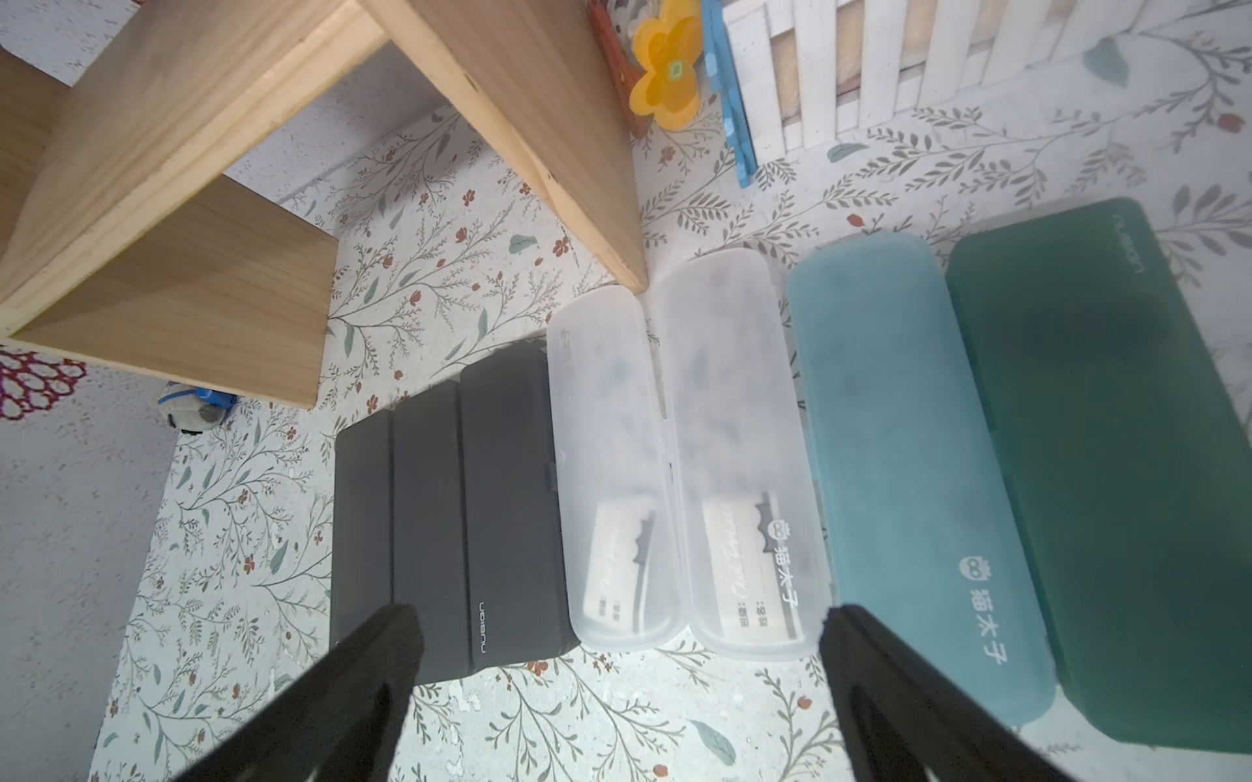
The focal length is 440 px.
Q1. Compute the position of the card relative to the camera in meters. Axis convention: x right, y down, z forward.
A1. (0.073, 0.093, 0.244)

